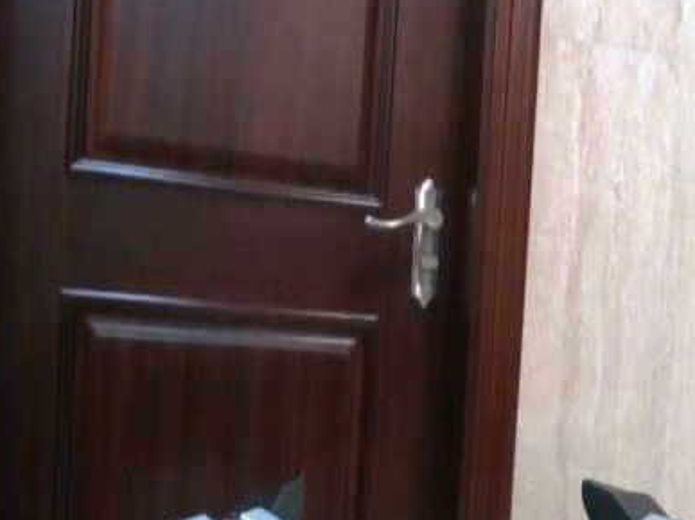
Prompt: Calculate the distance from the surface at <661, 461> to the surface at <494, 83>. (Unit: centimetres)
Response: 49.9

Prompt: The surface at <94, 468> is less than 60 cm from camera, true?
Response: No.

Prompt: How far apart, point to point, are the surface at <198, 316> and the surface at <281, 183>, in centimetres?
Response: 18.8

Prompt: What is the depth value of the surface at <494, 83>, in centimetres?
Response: 81.4

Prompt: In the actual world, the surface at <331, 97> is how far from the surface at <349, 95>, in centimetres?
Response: 2.7

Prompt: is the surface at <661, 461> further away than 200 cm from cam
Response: No.

